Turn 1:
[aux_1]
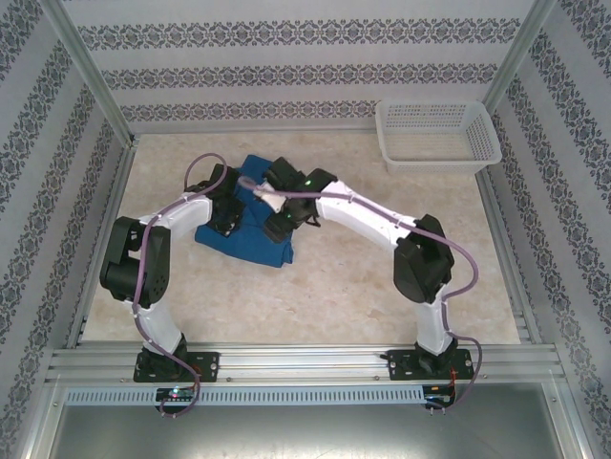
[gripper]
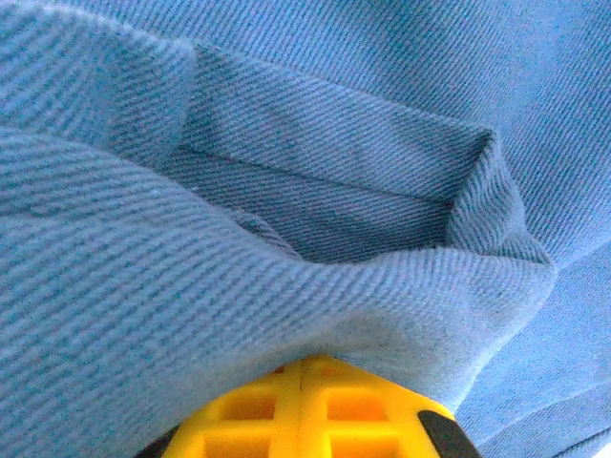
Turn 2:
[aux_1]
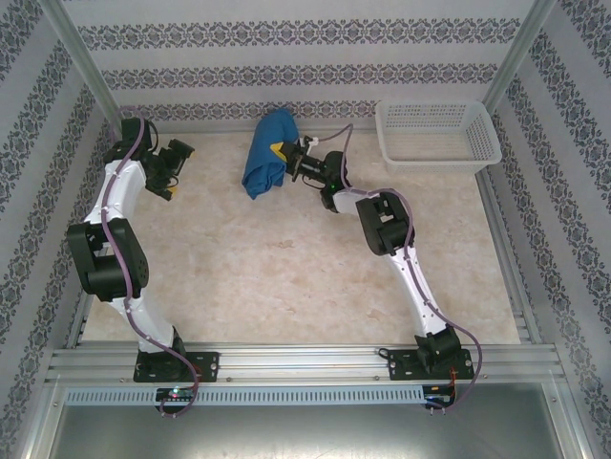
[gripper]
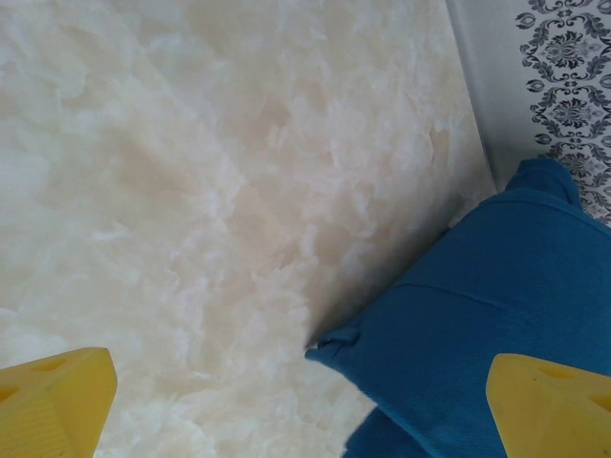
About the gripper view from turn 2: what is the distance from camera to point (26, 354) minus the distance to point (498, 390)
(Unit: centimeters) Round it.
10 cm farther.

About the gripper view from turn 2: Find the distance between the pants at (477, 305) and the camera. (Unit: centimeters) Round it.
Roughly 27 cm.

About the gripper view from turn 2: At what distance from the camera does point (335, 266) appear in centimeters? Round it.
Around 31 cm.

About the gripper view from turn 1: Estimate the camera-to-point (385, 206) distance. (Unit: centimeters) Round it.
Depth: 10 cm.

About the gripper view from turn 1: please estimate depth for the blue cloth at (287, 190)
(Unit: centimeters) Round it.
Estimated at 9 cm.

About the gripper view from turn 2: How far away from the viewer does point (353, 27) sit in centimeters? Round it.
26 cm.

